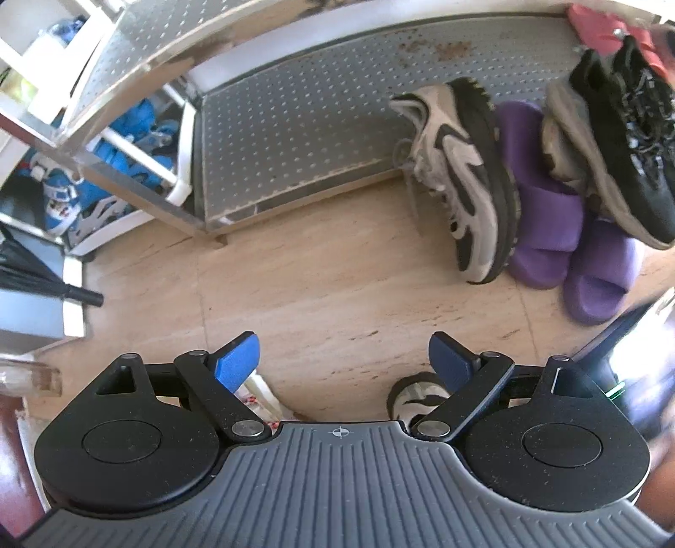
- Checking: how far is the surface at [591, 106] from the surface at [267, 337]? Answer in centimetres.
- Straight line: 48.3cm.
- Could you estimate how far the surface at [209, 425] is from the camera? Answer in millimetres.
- The camera is 61mm from the surface at [209, 425].
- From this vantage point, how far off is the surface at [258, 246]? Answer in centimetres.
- I'd estimate 44.5cm.
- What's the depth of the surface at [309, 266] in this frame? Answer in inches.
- Maybe 16.6in.
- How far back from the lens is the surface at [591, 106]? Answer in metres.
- 0.217m from the camera.
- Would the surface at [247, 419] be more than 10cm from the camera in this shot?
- Nope
